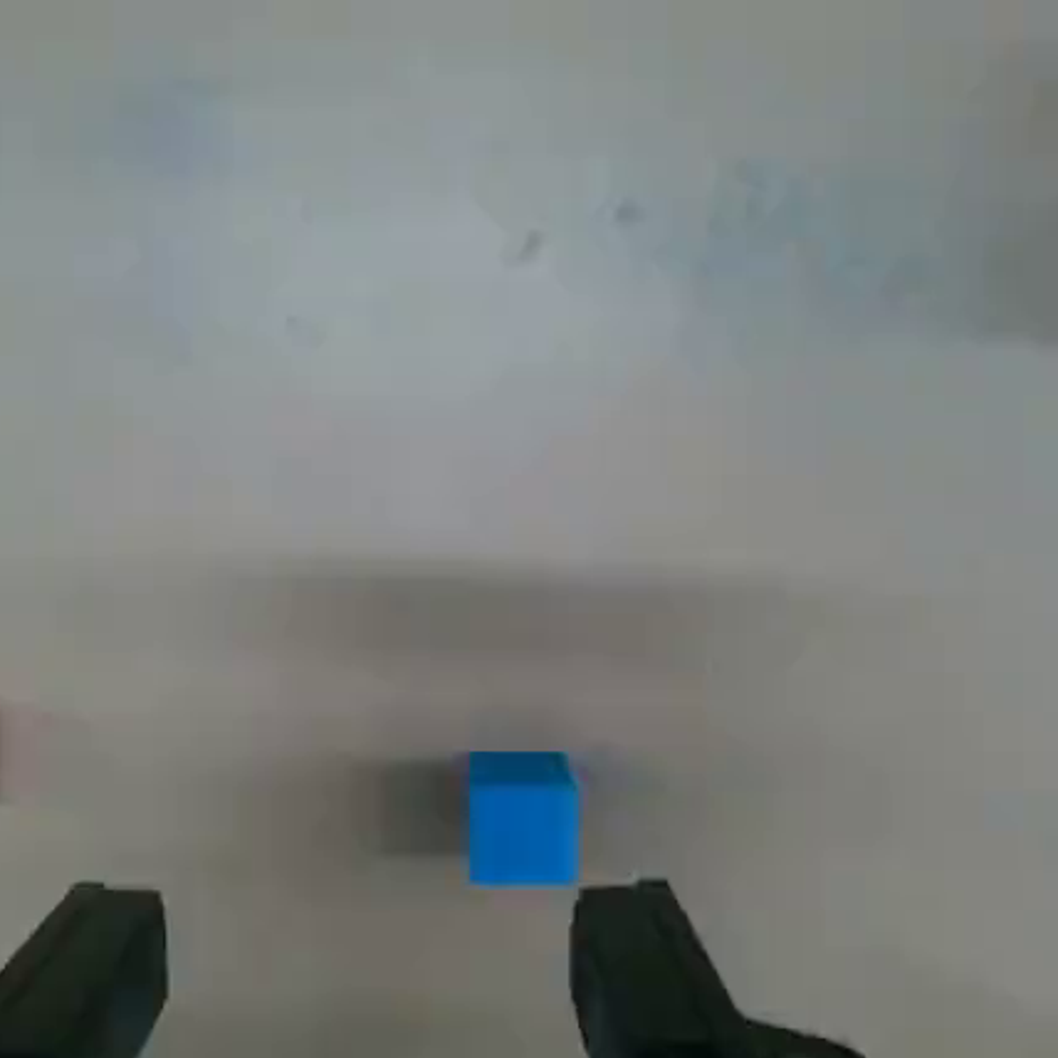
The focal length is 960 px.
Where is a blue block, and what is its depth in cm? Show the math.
Location: (520, 792)
Edges: (522, 752), (522, 883)
Size in the image = 883 − 752 = 131 px
Real size ≈ 4.5 cm
Depth = focal length × real size / size in the image = 960 × 4.5 / 131 = 33.0 cm
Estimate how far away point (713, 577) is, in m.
0.33
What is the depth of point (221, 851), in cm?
35.1
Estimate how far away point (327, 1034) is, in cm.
36.4
